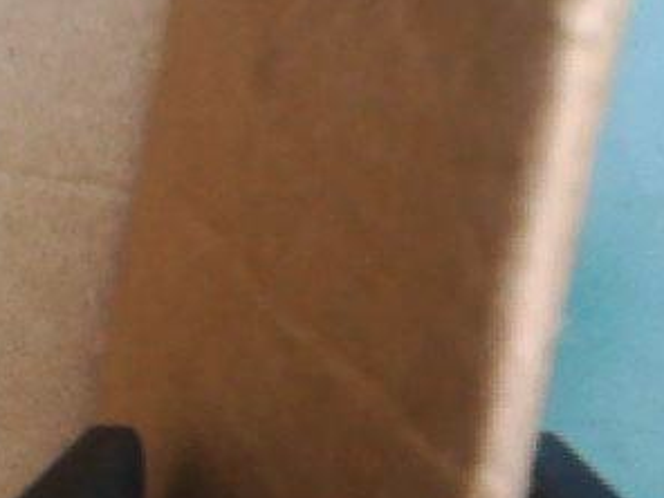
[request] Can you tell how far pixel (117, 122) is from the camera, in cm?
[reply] about 17 cm
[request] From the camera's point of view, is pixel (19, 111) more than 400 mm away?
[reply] no
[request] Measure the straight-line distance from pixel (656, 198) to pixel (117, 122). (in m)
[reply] about 0.08 m
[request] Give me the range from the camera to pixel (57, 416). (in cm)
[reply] about 18 cm
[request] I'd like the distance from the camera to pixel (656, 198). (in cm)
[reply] about 17 cm
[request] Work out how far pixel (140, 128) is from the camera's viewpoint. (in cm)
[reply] about 17 cm
